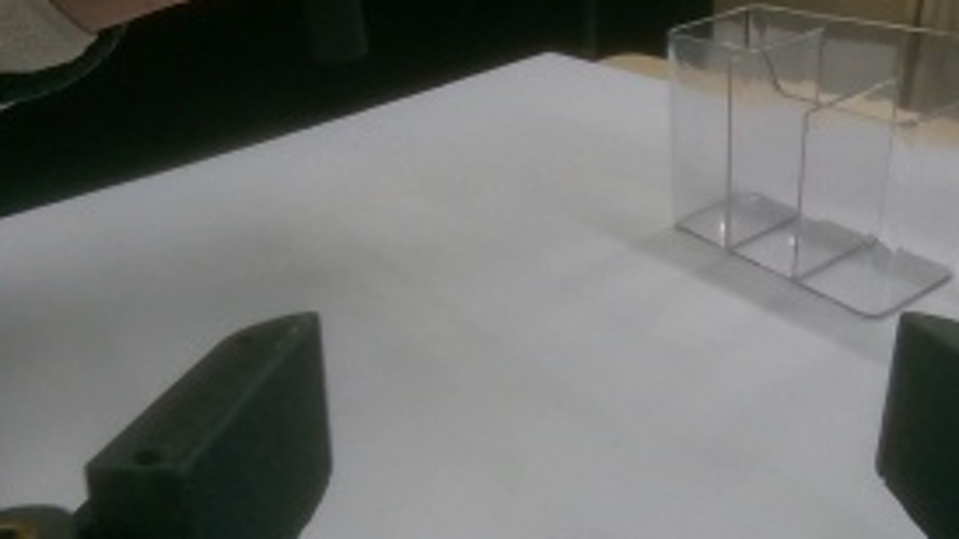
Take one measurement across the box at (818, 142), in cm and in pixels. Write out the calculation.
Actual span ≈ 12.8 cm
Edge pixels: (796, 280), (839, 18)
Span in pixels = √((839 - 796)² + (280 - 18)²) = 266 px
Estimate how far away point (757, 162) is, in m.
0.342
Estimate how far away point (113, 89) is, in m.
0.779
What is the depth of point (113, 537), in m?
0.061
